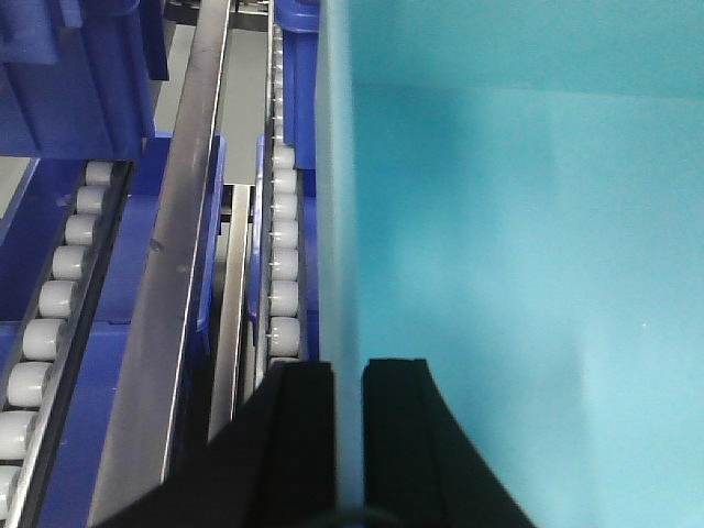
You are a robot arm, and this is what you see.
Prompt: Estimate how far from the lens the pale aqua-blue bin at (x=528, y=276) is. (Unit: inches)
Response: 8.0 in

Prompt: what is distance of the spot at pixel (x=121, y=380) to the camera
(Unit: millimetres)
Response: 357 mm

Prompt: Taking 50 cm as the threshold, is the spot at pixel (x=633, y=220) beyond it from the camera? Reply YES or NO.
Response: NO

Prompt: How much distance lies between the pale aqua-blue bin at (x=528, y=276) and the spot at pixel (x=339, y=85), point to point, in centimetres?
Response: 11.0 cm

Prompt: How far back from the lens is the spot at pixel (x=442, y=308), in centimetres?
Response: 20.6 cm

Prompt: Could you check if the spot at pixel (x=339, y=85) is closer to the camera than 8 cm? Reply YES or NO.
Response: NO

